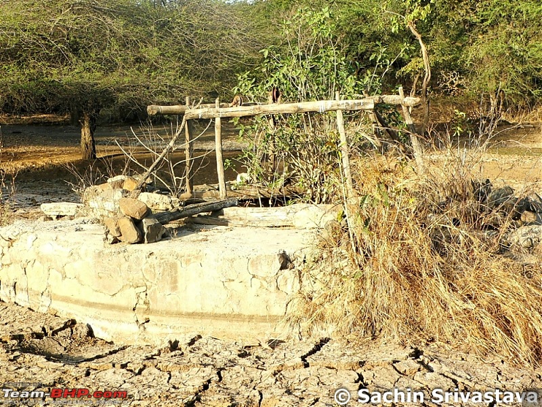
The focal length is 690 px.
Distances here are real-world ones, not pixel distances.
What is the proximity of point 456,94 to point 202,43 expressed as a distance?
875 cm

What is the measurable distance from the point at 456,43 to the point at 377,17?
2371 mm

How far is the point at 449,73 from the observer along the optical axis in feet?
59.6

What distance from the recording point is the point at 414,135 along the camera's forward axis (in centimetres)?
546

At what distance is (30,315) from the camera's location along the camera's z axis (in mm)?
5508

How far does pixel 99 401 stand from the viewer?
3.96 m

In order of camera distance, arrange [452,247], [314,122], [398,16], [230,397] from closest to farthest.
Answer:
1. [230,397]
2. [452,247]
3. [314,122]
4. [398,16]

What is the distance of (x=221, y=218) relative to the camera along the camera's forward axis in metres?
6.00

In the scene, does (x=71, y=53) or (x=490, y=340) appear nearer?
(x=490, y=340)

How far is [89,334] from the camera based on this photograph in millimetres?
5234

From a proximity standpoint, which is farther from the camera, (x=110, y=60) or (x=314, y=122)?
(x=110, y=60)

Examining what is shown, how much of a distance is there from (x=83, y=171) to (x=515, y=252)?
943 cm

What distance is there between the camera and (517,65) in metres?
15.9

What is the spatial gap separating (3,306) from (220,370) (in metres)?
2.41

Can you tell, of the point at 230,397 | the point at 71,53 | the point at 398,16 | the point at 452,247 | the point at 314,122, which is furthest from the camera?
the point at 398,16

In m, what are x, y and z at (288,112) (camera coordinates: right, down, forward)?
(0.14, -0.76, 5.73)

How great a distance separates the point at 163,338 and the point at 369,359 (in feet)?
5.17

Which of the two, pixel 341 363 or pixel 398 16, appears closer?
pixel 341 363

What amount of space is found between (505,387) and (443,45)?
14.4m

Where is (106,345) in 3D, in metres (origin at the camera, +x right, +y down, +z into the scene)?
(-1.22, 1.05, 5.08)

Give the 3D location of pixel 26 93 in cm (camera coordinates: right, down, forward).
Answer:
(-408, -182, 1143)

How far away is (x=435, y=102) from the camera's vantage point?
66.0 ft

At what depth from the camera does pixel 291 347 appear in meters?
4.66
